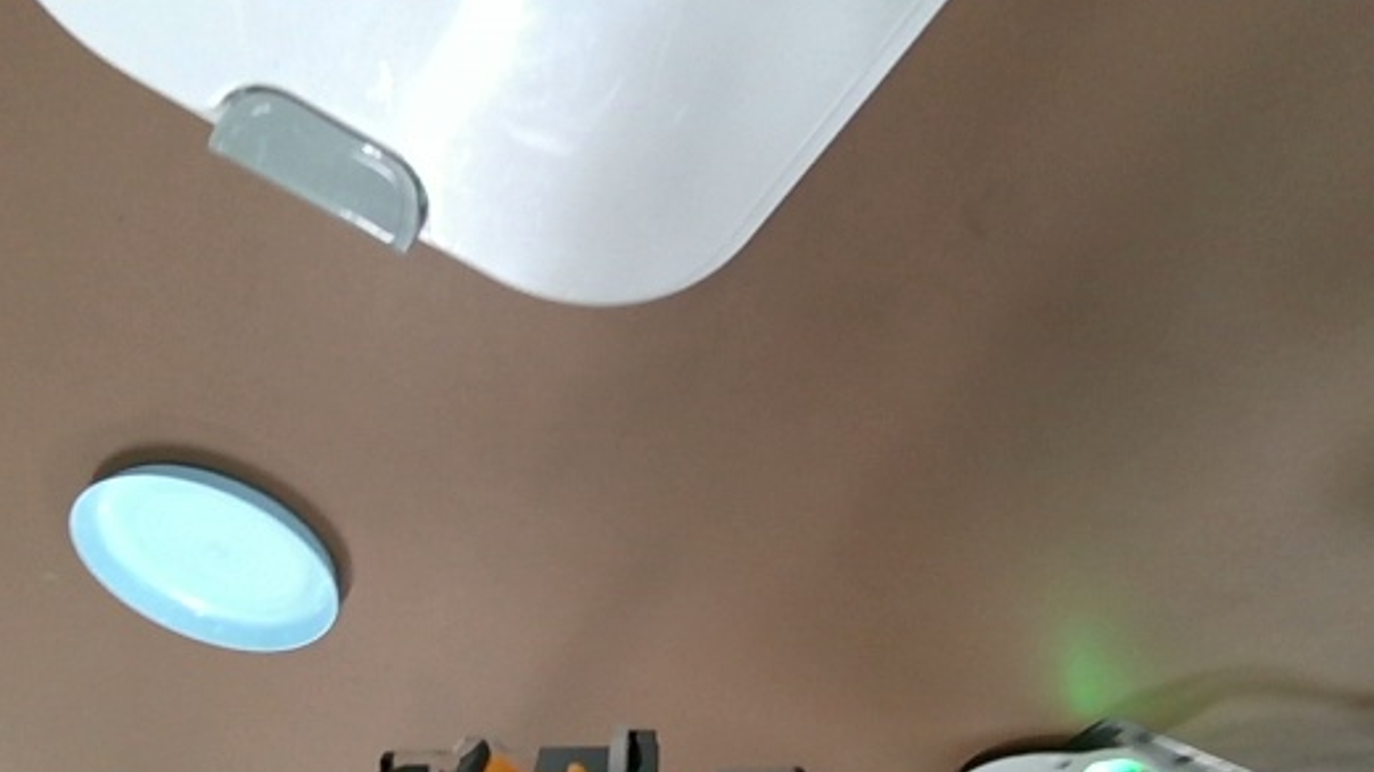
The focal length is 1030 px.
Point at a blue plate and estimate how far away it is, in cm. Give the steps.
Pixel: (191, 548)
Edges: (82, 494), (333, 619)
Span in the image = √((333 − 82)² + (619 − 494)²) = 280 px
Real span ≈ 18.6 cm
Distance from the camera = focal length × real span / span in the image = 1030 × 18.6 / 280 = 68.4 cm
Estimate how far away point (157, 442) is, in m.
0.65
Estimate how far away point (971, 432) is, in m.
0.55
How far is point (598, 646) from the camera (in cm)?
73.9
